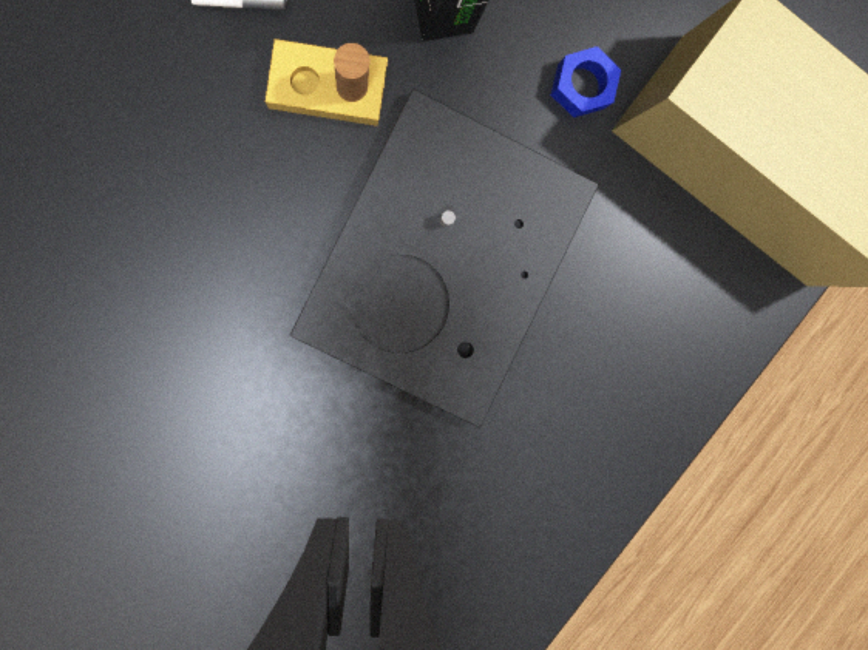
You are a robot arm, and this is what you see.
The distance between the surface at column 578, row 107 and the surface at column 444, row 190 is 0.087 meters.
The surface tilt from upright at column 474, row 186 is 90 degrees.
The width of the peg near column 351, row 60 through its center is 0.017 meters.
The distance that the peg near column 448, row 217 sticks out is 0.014 meters.
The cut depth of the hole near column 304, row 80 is 0.010 meters.
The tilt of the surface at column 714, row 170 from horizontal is 90 degrees.
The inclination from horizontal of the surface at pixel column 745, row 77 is 0 degrees.
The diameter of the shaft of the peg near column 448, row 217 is 0.007 meters.
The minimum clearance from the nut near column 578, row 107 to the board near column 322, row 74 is 0.095 meters.
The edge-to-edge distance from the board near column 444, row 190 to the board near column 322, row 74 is 0.009 meters.
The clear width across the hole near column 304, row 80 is 0.016 meters.
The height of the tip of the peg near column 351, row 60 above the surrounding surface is 0.050 meters.
